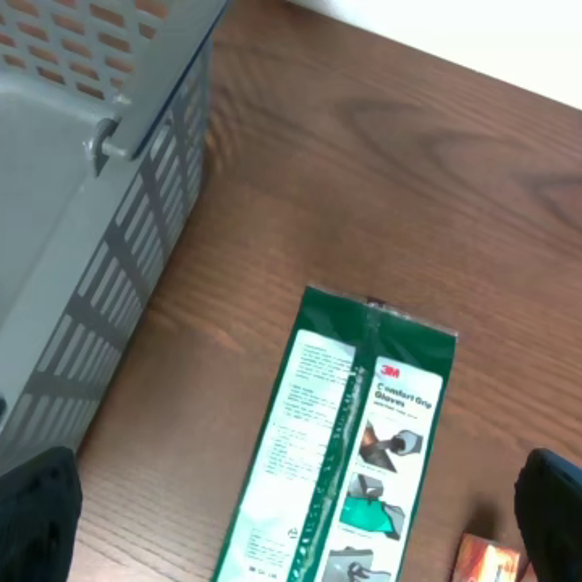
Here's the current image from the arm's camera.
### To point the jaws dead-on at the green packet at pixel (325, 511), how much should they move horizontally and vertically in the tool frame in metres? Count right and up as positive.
(0.024, -0.258)

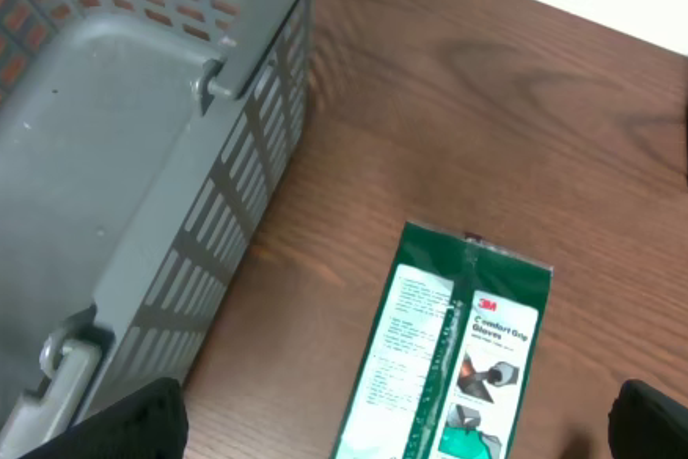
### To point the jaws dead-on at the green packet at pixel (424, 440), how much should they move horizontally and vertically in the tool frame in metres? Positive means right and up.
(0.024, -0.258)

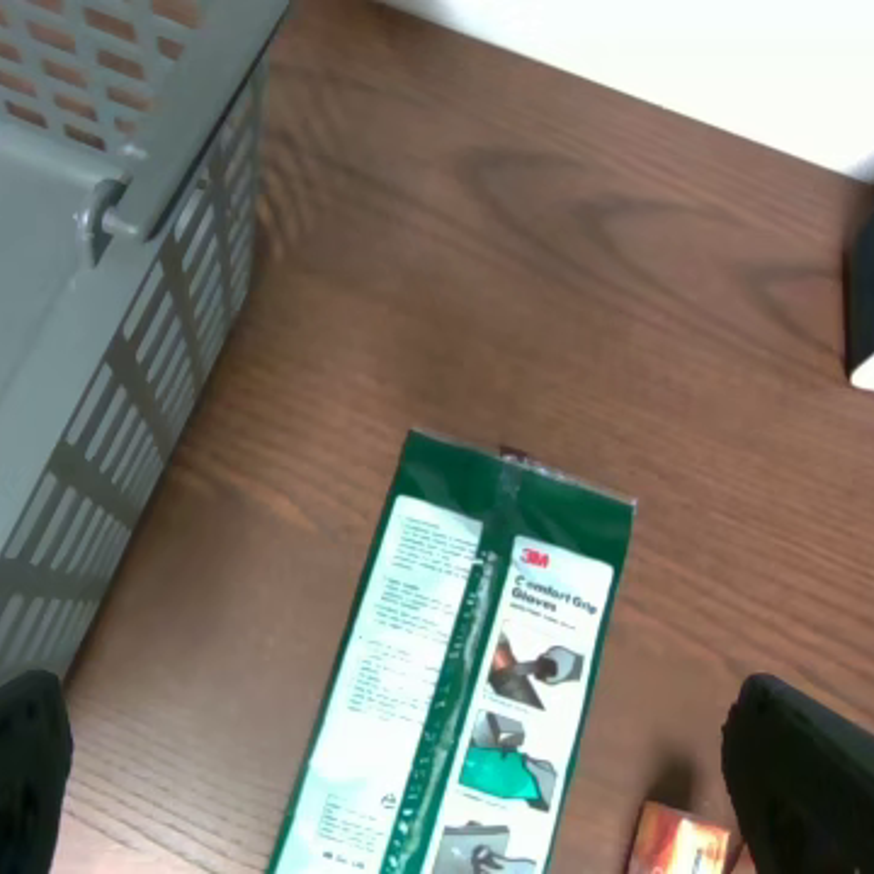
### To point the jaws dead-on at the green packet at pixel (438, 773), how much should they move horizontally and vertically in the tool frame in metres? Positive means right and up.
(0.024, -0.260)

